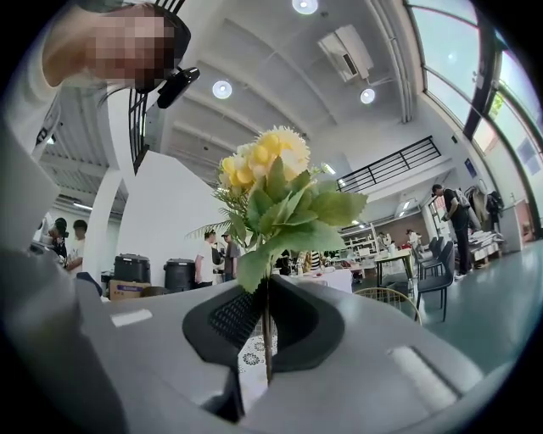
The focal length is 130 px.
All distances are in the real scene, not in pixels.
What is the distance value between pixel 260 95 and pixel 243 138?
213.6 cm

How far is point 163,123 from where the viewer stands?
3185 millimetres

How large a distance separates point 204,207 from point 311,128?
17.763 ft

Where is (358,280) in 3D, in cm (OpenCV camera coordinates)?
(265.8, 203.4, 315.7)

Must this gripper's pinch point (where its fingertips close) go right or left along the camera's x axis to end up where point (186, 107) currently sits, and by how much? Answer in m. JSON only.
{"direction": "left", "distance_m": 3.173}

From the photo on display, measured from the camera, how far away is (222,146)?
5.39 m

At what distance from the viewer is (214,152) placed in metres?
5.81

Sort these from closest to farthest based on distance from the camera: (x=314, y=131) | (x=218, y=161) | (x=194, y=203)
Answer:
(x=194, y=203)
(x=314, y=131)
(x=218, y=161)

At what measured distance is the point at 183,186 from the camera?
2.77 m

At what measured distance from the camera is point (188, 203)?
2.75 meters

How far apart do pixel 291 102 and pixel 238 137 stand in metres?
2.74

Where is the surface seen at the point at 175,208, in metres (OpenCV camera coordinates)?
(-2.077, -0.100, 2.445)

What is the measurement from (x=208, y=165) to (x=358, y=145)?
7426 mm

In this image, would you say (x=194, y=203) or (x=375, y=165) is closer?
(x=194, y=203)

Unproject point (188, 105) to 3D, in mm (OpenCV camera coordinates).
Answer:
(-3054, -4069, 3480)

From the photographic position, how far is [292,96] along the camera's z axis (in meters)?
3.68

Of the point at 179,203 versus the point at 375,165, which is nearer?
the point at 179,203

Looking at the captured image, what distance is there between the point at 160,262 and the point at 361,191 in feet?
18.60

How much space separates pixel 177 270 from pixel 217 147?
18.866 ft

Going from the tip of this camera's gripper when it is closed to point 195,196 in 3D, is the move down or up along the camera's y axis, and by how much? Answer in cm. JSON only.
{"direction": "up", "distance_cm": 48.8}

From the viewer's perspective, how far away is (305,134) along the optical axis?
16.862 ft

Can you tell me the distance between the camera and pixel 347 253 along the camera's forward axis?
13.312ft

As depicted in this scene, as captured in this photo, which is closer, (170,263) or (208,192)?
(170,263)

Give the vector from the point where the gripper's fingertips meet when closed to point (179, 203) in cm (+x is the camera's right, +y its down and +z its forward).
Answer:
(-204.6, -27.2, 245.5)

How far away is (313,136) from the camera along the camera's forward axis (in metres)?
5.42

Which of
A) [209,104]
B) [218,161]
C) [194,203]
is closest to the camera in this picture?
[194,203]

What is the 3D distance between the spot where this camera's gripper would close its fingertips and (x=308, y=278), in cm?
163.2
